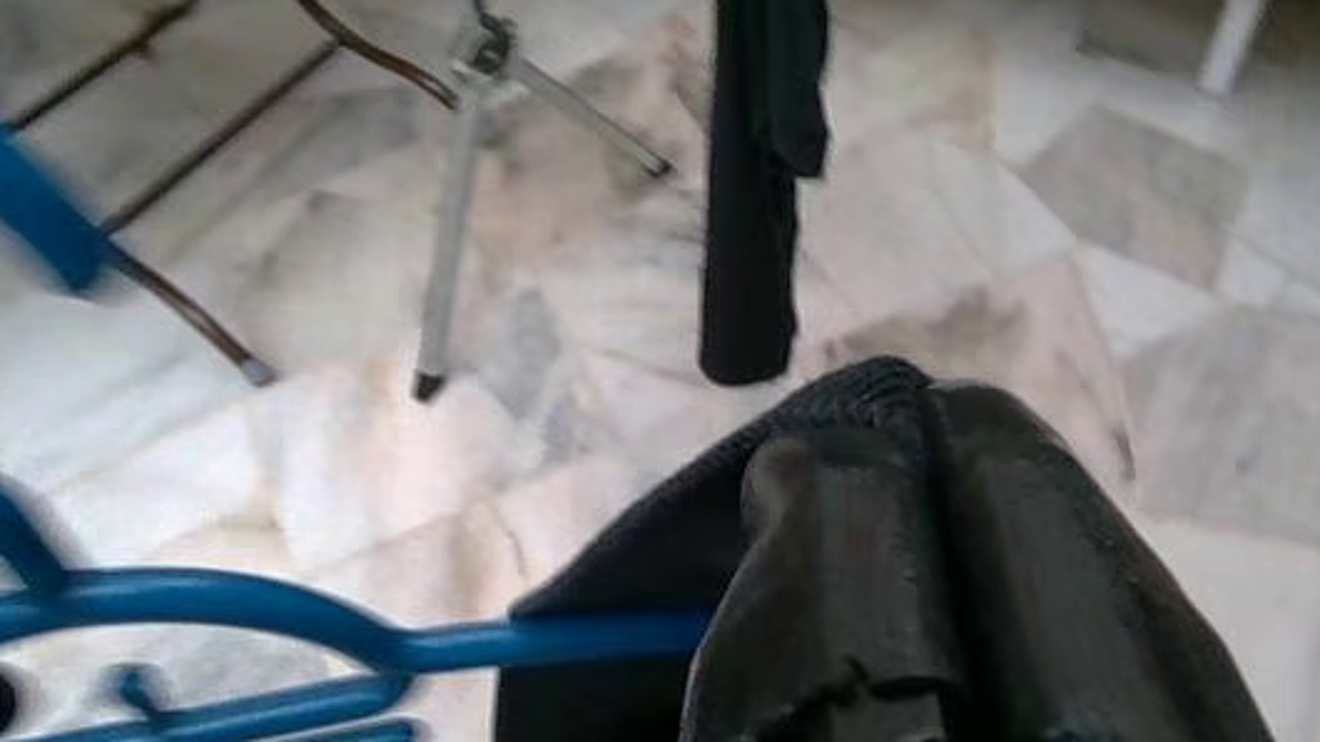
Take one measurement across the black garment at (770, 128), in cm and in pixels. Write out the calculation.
Actual span: about 7.9 cm
Opposite edges: (707, 126), (826, 130)
Span in the image = sqrt((826 - 707)^2 + (130 - 126)^2) = 119 px
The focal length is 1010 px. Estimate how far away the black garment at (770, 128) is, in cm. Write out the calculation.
Depth = focal length * actual span / span in the image = 1010 * 7.9 / 119 = 67.1 cm
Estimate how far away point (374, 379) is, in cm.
111.4
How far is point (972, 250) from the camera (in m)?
1.21
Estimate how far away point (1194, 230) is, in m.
1.22
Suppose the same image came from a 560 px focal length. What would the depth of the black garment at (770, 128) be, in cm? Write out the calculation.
Depth = focal length * actual span / span in the image = 560 * 7.9 / 119 = 37.2 cm
